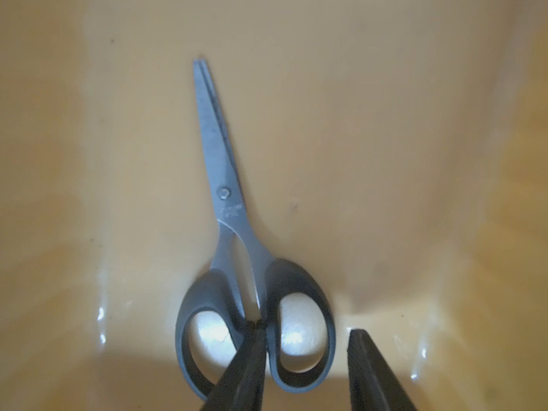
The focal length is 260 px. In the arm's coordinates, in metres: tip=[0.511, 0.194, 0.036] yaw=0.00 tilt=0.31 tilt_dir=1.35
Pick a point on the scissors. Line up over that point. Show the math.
Scissors: at (280, 277)
Spot straight below the gripper: (305, 317)
Error right in the picture: about -0.010 m
Error up in the picture: about 0.019 m
Picture right, in the arm's axes = (cos(yaw), sin(yaw)) = (cos(0.00), sin(0.00)) = (1.000, 0.000)
Picture up, in the arm's axes = (-sin(yaw), cos(yaw)) = (0.000, 1.000)
Move = error right * picture right + error up * picture up = -0.010 * (1.000, 0.000) + 0.019 * (0.000, 1.000) = (-0.010, 0.019) m
New position = tip + move = (0.511, 0.194) + (-0.010, 0.019) = (0.501, 0.213) m
Length of the move = sqrt((-0.010)^2 + 0.019^2) = 0.021 m
Lined up before the move (within 0.02 m)? 0.021 >= 0.02, so no
